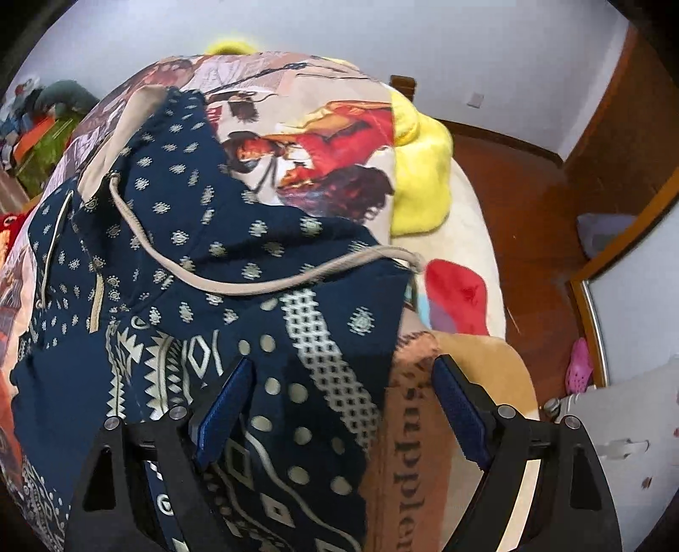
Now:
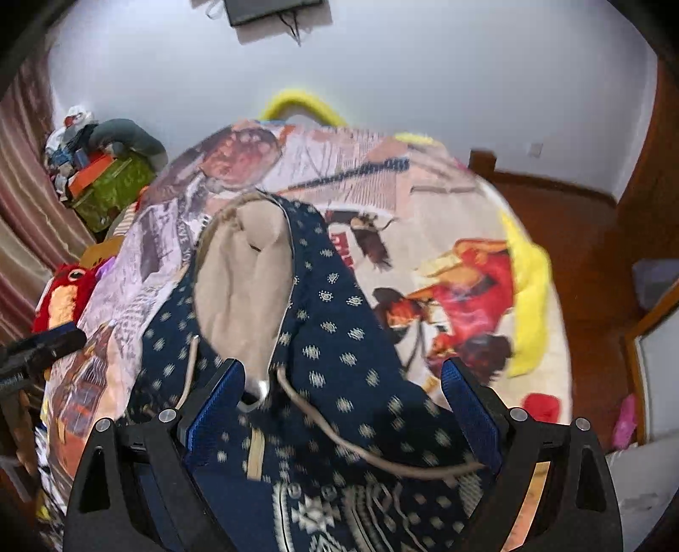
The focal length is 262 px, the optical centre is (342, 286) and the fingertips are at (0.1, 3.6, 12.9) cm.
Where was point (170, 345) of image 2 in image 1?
[53, 210]
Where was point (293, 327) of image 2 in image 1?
[135, 143]
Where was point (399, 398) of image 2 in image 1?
[214, 190]
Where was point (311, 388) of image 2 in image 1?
[135, 193]
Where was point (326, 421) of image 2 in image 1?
[144, 231]
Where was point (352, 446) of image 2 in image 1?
[165, 261]
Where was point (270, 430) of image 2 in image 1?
[98, 251]
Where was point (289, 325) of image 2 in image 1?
[132, 142]
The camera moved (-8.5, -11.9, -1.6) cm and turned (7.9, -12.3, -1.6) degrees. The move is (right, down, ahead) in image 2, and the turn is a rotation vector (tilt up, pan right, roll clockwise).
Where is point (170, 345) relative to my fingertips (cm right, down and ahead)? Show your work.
Same point in image 1: (53, 210)
Lens distortion: too large to triangulate
Estimated depth ≈ 20.8 cm
Right of the camera ≈ -16.6 cm
Down from the camera ≈ 5.7 cm
From the fingertips = (right, down, depth) - fingertips = (-16.6, 5.7, 20.8) - (0.1, 3.6, 12.9) = (-16.7, 2.1, 7.9) cm
Between the fingers? no
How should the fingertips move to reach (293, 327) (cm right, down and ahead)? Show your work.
Same point in image 1: (135, 143)
Lens distortion: too large to triangulate
Estimated depth ≈ 18.8 cm
Right of the camera = (x - centre x) · depth / focal length = (293 - 342) · 18.8 / 262 = -3.5 cm
Down from the camera = (y - centre y) · depth / focal length = (327 - 286) · 18.8 / 262 = 2.9 cm
From the fingertips = (right, down, depth) - fingertips = (-3.5, 2.9, 18.8) - (0.1, 3.6, 12.9) = (-3.6, -0.7, 5.9) cm
Between the fingers? no
